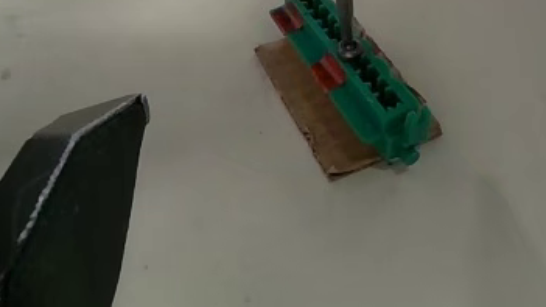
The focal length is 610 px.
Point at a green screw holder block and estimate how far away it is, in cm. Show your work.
Position in the image: (369, 94)
Edge pixels: (328, 94), (378, 52)
Size in the image = √((378 − 328)² + (94 − 52)²) = 65 px
Actual size ≈ 1.4 cm
Distance from the camera = focal length × actual size ÷ size in the image = 610 × 1.4 ÷ 65 = 13.1 cm
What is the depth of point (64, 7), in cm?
16.2
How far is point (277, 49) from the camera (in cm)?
14.8
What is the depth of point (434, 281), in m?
0.113
